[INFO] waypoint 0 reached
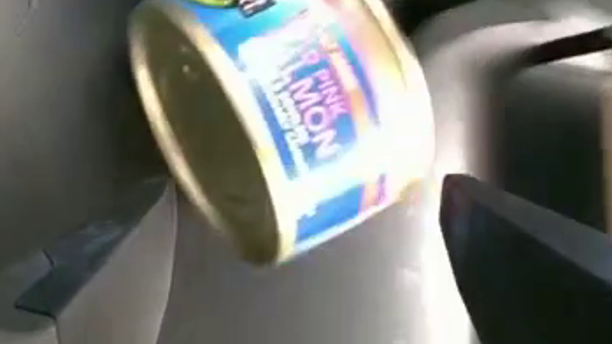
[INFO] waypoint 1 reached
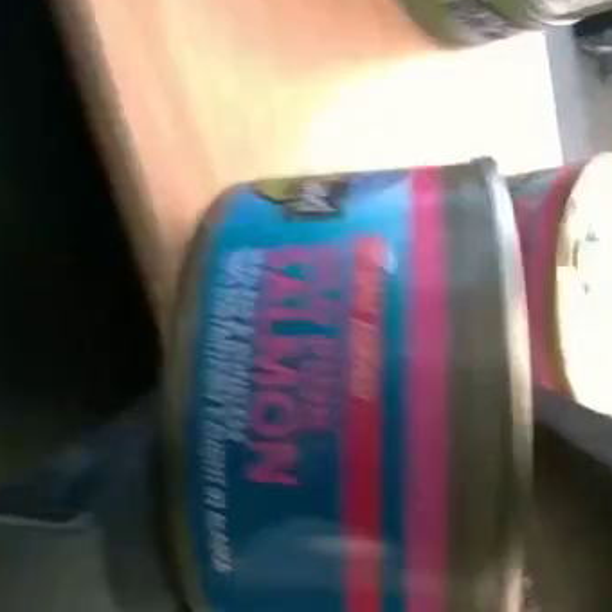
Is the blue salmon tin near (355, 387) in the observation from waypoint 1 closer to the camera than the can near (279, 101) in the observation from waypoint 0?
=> yes
